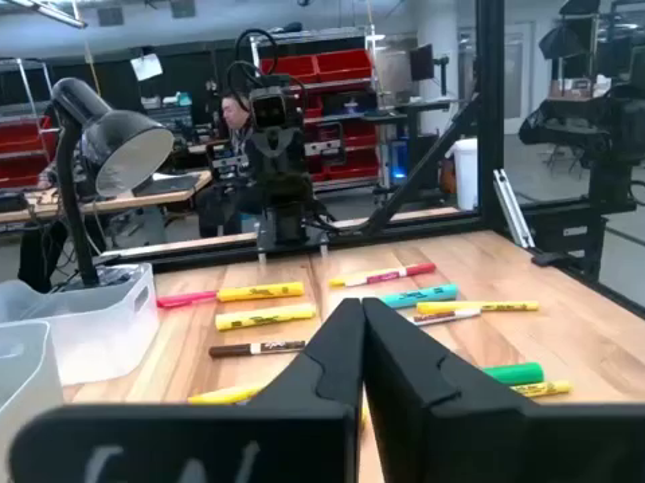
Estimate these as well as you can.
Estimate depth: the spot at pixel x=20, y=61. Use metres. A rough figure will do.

Roughly 4.18 m from the viewpoint.

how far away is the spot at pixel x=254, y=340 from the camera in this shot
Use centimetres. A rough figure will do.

50 cm or so.

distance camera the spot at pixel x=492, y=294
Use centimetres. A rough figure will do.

Approximately 54 cm.

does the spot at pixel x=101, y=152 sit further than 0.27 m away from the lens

yep

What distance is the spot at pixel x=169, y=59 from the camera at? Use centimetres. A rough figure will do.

That's 445 cm.

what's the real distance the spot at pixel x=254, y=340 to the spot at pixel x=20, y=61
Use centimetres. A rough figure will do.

About 500 cm, straight-line.

